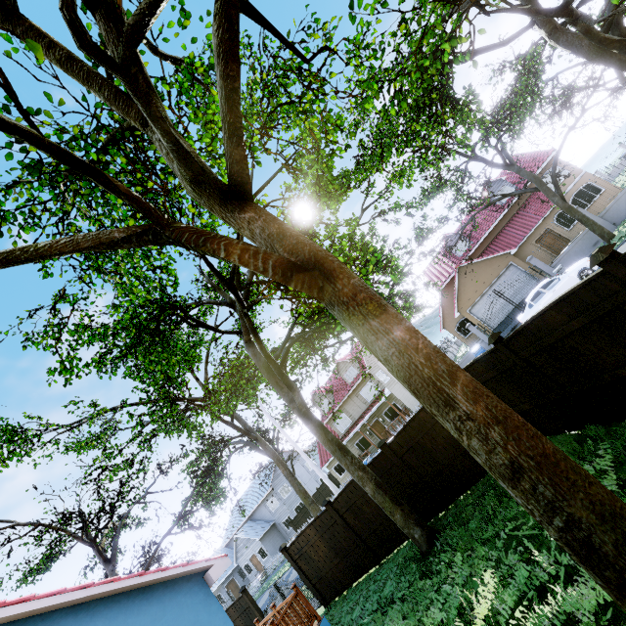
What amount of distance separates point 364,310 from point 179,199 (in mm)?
5567

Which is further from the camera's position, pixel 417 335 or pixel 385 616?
pixel 385 616

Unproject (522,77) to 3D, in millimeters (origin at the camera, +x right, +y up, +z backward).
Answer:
(8007, 8978, -11945)

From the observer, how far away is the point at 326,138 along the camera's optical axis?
6.71m

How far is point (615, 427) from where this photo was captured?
18.6 feet

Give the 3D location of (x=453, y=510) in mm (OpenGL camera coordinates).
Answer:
(4050, -5687, -9031)

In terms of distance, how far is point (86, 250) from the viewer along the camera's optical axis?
343 centimetres

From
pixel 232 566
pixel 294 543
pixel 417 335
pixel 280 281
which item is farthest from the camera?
pixel 232 566

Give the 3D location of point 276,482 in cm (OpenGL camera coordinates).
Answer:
(-497, -2298, -4238)

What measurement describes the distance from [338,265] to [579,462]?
6378 mm

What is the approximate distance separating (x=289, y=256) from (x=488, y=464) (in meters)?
2.47

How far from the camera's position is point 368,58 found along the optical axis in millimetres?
6266

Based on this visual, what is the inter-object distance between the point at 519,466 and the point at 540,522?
1.40ft

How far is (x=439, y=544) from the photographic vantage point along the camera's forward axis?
26.1ft

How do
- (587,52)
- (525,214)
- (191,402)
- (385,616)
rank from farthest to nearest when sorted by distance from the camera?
(525,214) → (191,402) → (587,52) → (385,616)

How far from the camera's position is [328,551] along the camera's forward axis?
11570mm

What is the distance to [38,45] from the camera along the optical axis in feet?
6.36

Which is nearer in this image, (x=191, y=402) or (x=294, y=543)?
(x=294, y=543)

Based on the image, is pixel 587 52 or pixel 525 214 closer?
pixel 587 52

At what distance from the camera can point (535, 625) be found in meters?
4.11

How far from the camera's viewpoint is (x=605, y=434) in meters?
5.92

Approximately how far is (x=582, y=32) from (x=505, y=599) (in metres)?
11.1

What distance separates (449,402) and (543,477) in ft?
2.36
